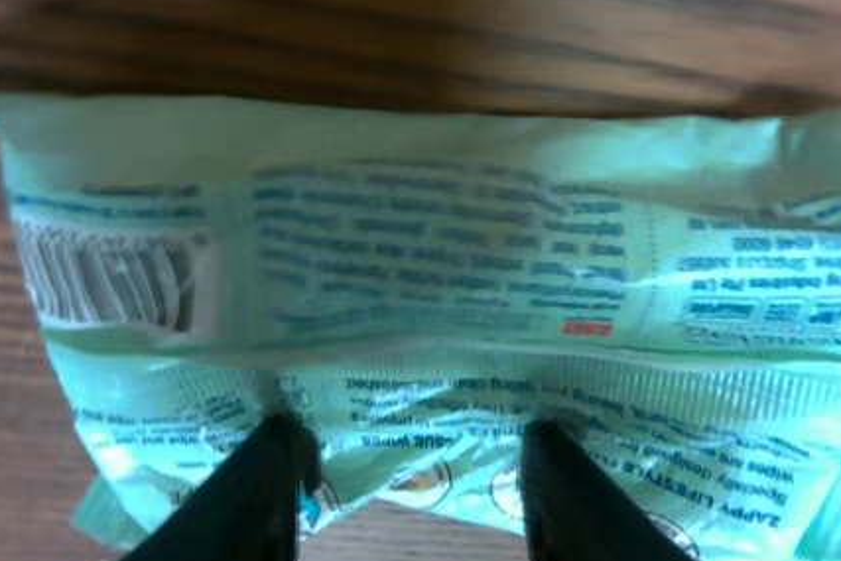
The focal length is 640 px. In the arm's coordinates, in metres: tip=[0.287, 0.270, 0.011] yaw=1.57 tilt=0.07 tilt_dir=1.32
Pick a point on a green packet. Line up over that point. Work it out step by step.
Green packet: pixel (428, 278)
Spot straight below the gripper: (424, 451)
Offset right in the picture ≈ 0.001 m
Offset up in the picture ≈ 0.028 m
Picture right, in the arm's axes = (cos(yaw), sin(yaw)) = (cos(1.57), sin(1.57)) = (0.001, 1.000)
Picture up, in the arm's axes = (-sin(yaw), cos(yaw)) = (-1.000, 0.001)
Move = offset right × picture right + offset up × picture up = 0.001 × (0.001, 1.000) + 0.028 × (-1.000, 0.001) = (-0.028, 0.001) m
New position = tip + move = (0.287, 0.270) + (-0.028, 0.001) = (0.259, 0.271) m
Length of the move = √((-0.028)² + 0.001²) = 0.028 m
Lined up already (within 0.02 m)? 0.028 ≥ 0.02, so no
